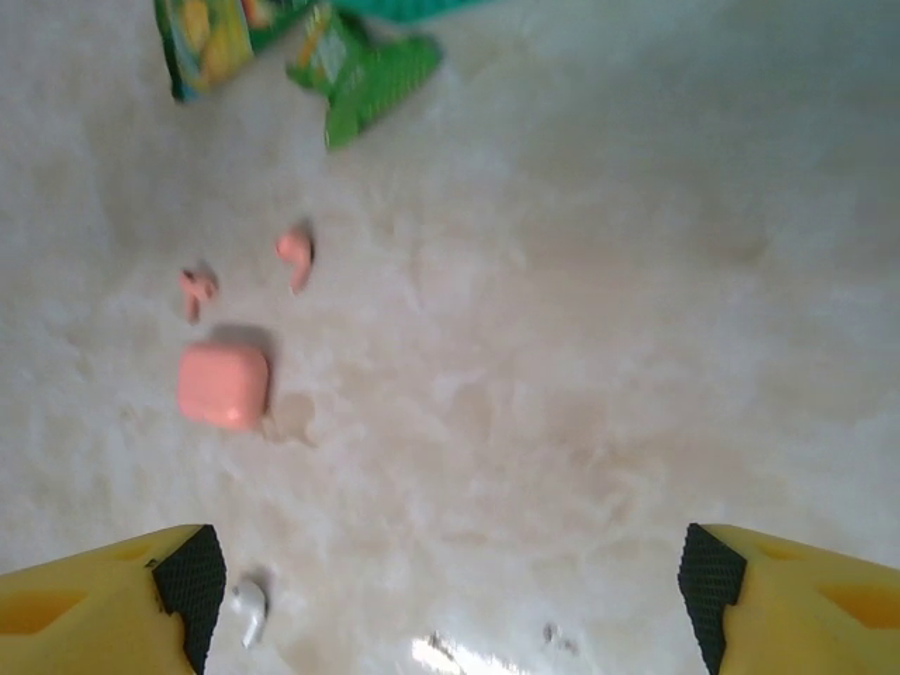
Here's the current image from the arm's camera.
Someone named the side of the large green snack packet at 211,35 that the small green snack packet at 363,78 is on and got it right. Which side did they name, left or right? right
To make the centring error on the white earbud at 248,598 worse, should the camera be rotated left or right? right
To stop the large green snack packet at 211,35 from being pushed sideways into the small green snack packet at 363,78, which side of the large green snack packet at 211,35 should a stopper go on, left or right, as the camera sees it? right
